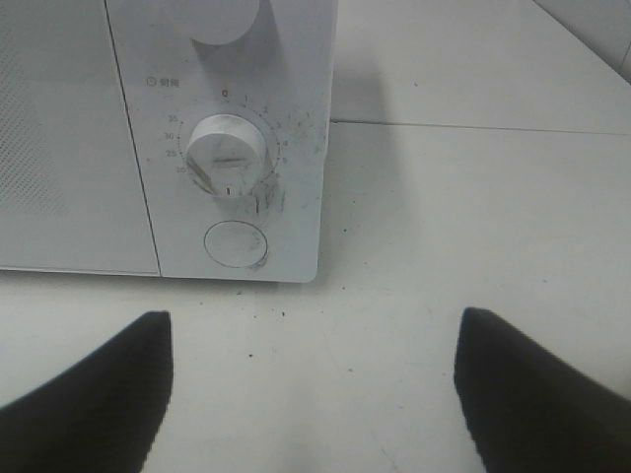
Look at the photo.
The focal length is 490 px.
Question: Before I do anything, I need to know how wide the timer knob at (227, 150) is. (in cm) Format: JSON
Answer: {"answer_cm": 3.7}

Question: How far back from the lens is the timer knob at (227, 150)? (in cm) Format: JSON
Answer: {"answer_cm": 22.6}

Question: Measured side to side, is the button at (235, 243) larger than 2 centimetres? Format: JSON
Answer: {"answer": true}

